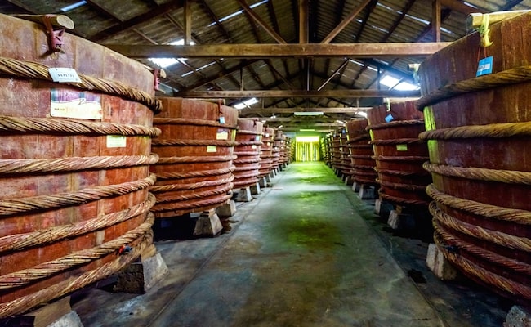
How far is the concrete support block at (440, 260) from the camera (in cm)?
228.7
